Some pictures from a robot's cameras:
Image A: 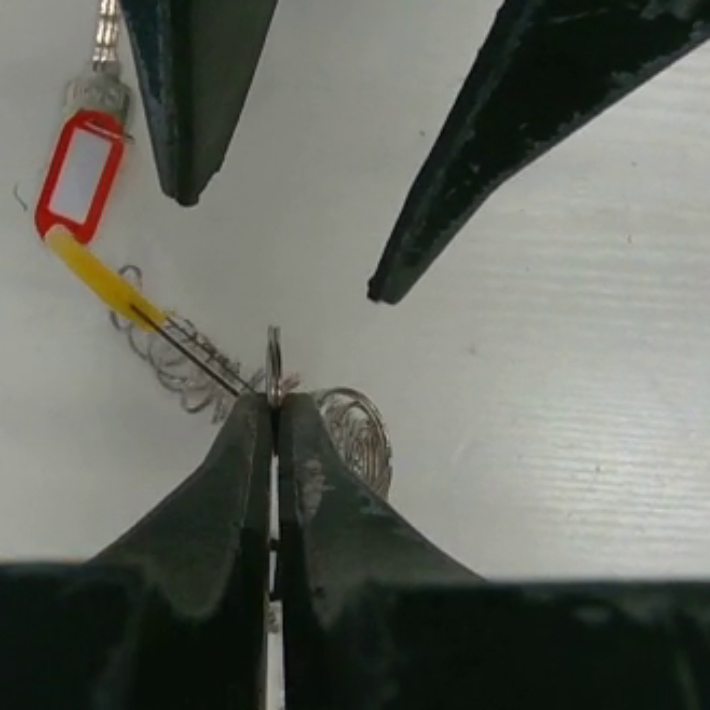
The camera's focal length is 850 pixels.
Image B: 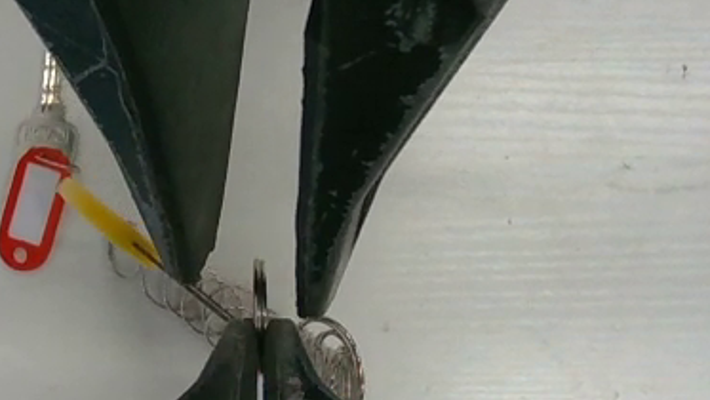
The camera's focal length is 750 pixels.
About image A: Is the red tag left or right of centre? left
